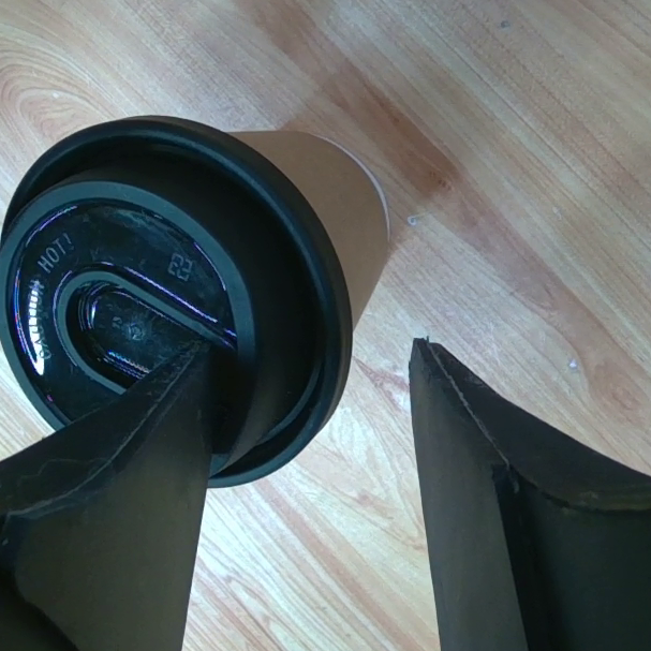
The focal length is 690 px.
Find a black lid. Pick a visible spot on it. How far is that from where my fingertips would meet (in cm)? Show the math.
Where the fingertips would meet: at (310, 356), depth ≈ 14.9 cm
Black lid: at (166, 245), depth ≈ 13.4 cm
Ahead = object depth − fingertip depth = 13.4 − 14.9 = -1.5 cm
Right of the fingertips ≈ -2.8 cm
Down from the fingertips ≈ -2.3 cm
Distance = √(ahead² + right² + down²) = √((-1.5)² + (-2.8)² + (-2.3)²) = 3.9 cm
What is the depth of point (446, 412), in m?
0.103
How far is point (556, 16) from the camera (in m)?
0.193
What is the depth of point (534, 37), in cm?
19.7
